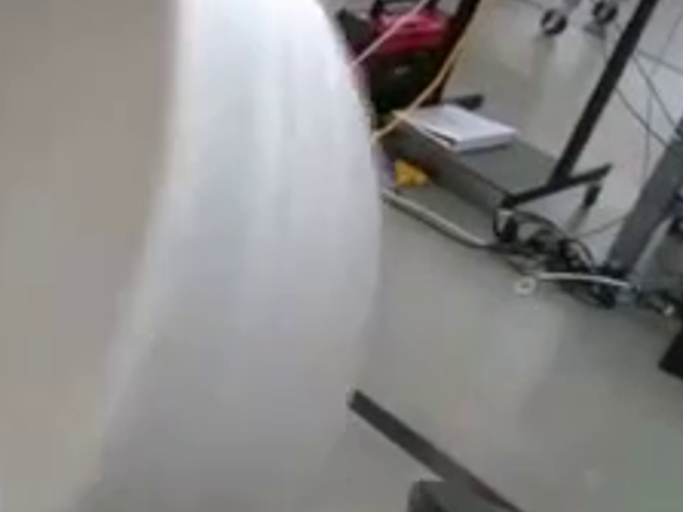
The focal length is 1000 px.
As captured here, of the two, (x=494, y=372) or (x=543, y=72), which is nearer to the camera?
(x=494, y=372)

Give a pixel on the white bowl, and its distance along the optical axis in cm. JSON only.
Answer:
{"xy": [75, 256], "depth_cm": 19.2}

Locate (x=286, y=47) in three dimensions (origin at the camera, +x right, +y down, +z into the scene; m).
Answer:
(-0.008, -0.027, 0.136)

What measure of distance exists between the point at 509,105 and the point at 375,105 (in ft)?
2.248

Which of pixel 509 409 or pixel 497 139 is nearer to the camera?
pixel 509 409

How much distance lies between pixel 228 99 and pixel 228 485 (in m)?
0.050

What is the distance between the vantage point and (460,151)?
10.560 feet

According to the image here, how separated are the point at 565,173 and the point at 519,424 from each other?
109.7 centimetres

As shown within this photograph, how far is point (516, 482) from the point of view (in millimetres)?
2101

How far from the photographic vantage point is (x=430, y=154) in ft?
10.541

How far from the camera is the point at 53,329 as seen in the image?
0.191 meters

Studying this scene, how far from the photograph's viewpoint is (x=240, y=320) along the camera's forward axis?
4.84 inches

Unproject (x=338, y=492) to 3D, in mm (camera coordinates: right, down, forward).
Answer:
(-11, 452, 1920)

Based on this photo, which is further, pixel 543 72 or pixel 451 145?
pixel 543 72

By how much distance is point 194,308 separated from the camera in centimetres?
11.5

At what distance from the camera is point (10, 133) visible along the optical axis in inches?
8.14

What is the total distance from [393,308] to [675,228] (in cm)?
96.7

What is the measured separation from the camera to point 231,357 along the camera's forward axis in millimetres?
123
